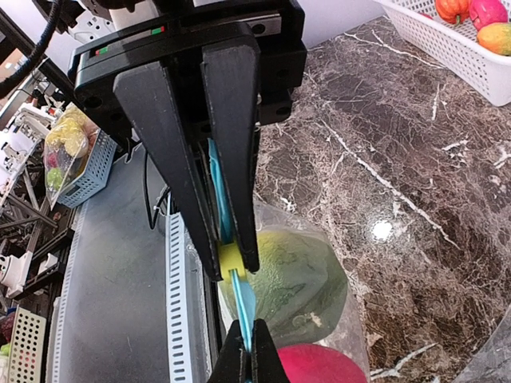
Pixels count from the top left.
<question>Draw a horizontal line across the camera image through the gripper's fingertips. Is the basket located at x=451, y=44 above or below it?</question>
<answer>Above.</answer>
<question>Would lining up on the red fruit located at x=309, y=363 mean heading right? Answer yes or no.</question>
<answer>Yes.</answer>
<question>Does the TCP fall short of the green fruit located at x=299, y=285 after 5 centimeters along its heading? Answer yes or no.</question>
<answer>No.</answer>
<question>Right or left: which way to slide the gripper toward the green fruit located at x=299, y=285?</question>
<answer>Right.</answer>
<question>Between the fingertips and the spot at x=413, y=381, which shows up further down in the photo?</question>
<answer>The spot at x=413, y=381.</answer>
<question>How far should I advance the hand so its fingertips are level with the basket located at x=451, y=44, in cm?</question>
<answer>~26.4 centimeters.</answer>
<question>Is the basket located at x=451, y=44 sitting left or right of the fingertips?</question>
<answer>Right.</answer>
